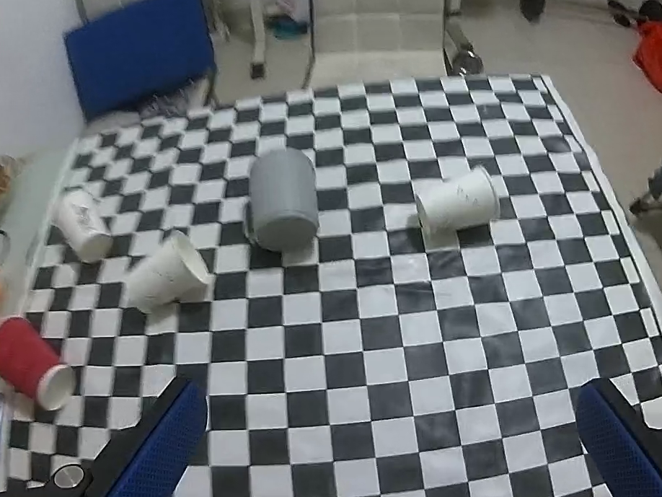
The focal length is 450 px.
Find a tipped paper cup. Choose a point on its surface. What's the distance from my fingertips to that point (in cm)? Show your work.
Where the fingertips would meet: at (394, 377), depth ≈ 12.9 cm
Tipped paper cup: at (458, 203), depth ≈ 53.0 cm
Forward = object depth - fingertip depth = 53.0 - 12.9 = 40.1 cm
Right of the fingertips ≈ 7.9 cm
Down from the fingertips ≈ -9.8 cm
Straight-line distance = sqrt(forward^2 + right^2 + down^2) = sqrt(40.1^2 + 7.9^2 + (-9.8)^2) = 42.0 cm
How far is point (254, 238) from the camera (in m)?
0.560
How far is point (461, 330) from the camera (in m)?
0.505
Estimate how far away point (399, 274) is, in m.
0.543
